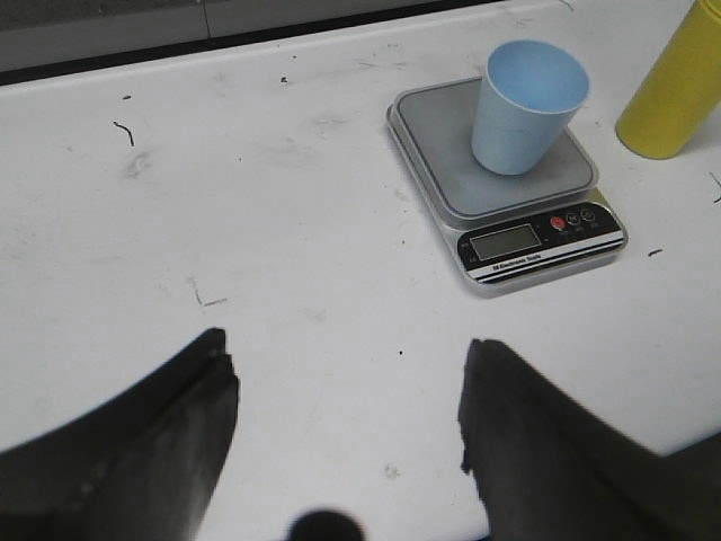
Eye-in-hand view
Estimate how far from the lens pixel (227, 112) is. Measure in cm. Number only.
51.8
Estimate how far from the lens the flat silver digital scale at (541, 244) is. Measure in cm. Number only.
43.9
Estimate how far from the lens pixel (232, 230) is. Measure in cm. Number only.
44.8
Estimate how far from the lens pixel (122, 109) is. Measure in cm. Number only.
50.9
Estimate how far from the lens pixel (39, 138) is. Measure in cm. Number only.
48.4
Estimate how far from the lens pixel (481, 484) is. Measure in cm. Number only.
10.8
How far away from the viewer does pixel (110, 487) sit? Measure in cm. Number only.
6.8
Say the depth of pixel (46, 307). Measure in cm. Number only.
40.1
